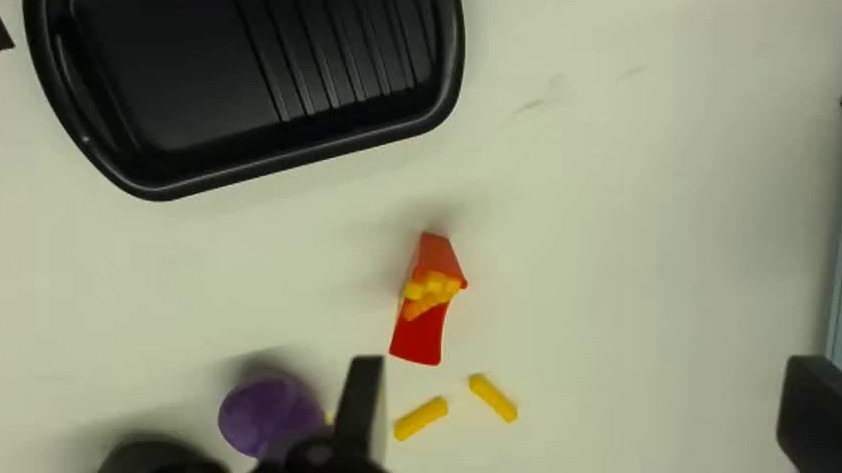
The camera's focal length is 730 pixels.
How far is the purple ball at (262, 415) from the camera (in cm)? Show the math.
Actual size ~ 7.2 cm
Edges: (223, 434), (310, 393)
Size in pixels = sqrt((310 - 223)**2 + (434 - 393)**2) = 96 px
Distance = focal length * actual size / size in pixels = 730 * 7.2 / 96 = 54.8 cm
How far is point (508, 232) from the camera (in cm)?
53.9
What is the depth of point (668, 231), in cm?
54.4
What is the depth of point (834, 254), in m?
0.56
